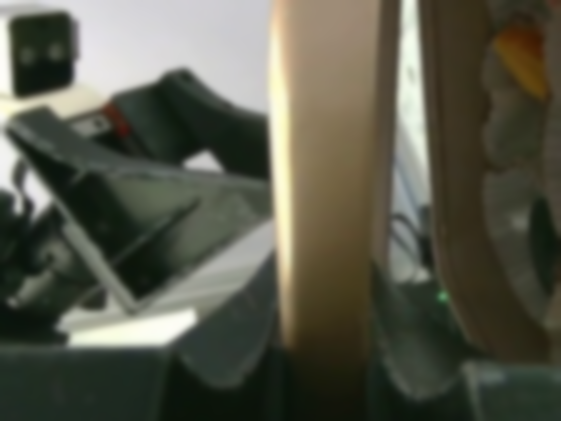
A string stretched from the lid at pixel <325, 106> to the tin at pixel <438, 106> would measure 19.6 cm.
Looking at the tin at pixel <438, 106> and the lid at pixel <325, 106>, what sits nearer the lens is the lid.
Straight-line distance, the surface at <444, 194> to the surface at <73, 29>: 21.1 cm.
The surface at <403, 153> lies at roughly 62.3 cm from the camera.
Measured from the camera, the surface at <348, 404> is 8.4 cm away.
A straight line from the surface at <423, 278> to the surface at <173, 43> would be 34.1 cm long.
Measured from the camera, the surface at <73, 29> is 32.2 cm away.
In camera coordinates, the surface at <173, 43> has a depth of 60.8 cm.
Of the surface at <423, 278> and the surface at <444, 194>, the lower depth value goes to the surface at <444, 194>.
